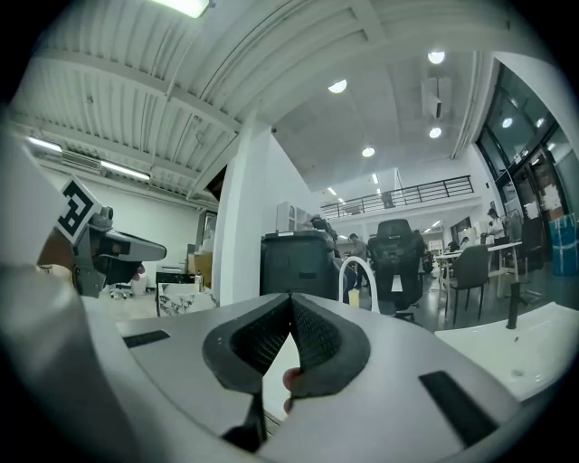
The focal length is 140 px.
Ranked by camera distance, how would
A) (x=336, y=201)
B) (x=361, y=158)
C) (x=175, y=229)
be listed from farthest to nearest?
(x=336, y=201), (x=361, y=158), (x=175, y=229)

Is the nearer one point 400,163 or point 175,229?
point 175,229

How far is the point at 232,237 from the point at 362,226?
5.724m

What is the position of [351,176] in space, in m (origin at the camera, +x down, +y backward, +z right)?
(-2.419, -6.133, 2.905)

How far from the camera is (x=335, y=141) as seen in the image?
4.957 m

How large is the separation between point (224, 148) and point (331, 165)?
18.187 ft

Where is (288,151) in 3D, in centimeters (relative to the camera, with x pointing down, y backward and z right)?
(-341.5, -576.4, -16.4)

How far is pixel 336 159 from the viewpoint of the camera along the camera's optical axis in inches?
227.96

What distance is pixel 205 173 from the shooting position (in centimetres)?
235.3

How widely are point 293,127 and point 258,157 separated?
4.708m

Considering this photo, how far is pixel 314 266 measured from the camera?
3.096ft

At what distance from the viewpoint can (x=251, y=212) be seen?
1.079m

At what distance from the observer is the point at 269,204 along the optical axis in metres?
2.600

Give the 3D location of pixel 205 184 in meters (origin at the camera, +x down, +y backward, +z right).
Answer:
(-0.966, -2.740, -1.954)

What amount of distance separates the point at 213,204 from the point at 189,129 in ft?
9.127

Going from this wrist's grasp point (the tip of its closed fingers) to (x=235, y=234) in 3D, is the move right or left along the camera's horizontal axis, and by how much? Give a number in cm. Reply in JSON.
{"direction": "left", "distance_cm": 39.7}

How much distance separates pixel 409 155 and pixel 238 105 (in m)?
6.822

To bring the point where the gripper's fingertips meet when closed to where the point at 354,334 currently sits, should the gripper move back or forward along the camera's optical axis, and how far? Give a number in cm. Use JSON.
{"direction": "back", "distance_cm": 5.6}

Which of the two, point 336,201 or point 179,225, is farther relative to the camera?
point 336,201

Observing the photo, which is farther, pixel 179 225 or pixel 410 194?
pixel 410 194

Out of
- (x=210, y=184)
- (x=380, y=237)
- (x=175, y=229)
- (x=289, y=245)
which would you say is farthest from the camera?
(x=175, y=229)

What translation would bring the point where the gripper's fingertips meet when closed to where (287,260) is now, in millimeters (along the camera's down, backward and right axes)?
(210, -916, -27)

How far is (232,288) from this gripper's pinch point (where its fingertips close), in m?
0.924

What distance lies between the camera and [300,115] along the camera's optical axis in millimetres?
4134

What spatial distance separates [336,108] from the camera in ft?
12.082

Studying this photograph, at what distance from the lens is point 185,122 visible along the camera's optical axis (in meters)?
1.399

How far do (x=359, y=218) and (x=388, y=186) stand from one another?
6.720 ft
